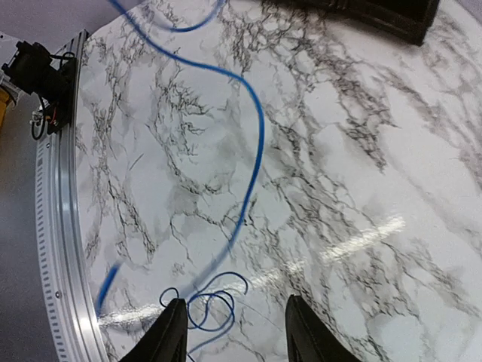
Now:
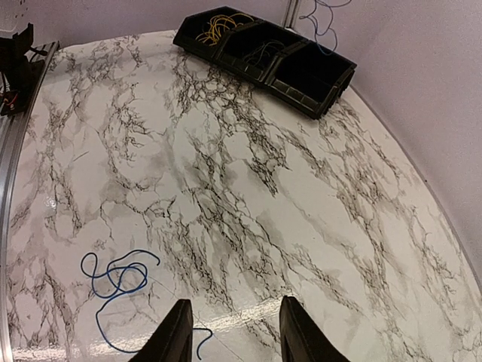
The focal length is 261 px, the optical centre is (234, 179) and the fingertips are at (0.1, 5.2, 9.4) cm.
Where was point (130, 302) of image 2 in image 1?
[221, 331]
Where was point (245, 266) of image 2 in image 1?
[352, 277]
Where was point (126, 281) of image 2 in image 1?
[213, 308]
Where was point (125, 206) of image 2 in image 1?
[198, 217]
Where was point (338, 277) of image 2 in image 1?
[461, 277]
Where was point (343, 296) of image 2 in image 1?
[464, 300]
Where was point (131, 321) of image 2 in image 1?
[224, 350]
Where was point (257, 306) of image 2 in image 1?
[364, 325]
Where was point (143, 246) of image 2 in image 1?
[227, 267]
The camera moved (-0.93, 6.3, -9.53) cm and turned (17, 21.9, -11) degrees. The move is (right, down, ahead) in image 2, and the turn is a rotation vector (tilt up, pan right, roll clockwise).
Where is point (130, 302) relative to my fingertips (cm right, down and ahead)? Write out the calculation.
In image 1: (221, 331)
Lens distortion: significant, but it mostly cancels in the depth
Without the rotation = (221, 331) rotated by (-17, -21.9, 11) degrees = (38, 478)
Shift in y = 478 - 302 = 176 px
Pixels from centre = 478 - 179 = 299 px
Depth = (focal length * move down - pixels from centre * move ahead) / shift = (261 * 6.3 - 299 * (-9.53)) / 176 = (1644.3 - (-2849.47)) / 176 = 4493.77 / 176 = 25.5 cm
Right of the camera ~ -11.8 cm
Down from the camera ~ 13.9 cm
Offset = (right, down, depth) - fingertips = (-11.8, 13.9, 25.5) - (0.1, 5.2, 9.4) = (-11.9, 8.7, 16.1) cm
Between the fingers? no
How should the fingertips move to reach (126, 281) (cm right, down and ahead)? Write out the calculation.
In image 1: (213, 308)
Lens distortion: significant, but it mostly cancels in the depth
Without the rotation = (213, 308) rotated by (-17, -21.9, 11) degrees = (37, 437)
Shift in y = 437 - 281 = 156 px
Pixels from centre = 437 - 179 = 258 px
Depth = (focal length * move down - pixels from centre * move ahead) / shift = (261 * 6.3 - 258 * (-9.53)) / 156 = (1644.3 - (-2458.74)) / 156 = 4103.04 / 156 = 26.3 cm
Right of the camera ~ -12.4 cm
Down from the camera ~ 11.6 cm
Offset = (right, down, depth) - fingertips = (-12.4, 11.6, 26.3) - (0.1, 5.2, 9.4) = (-12.5, 6.4, 16.9) cm
Between the fingers? no
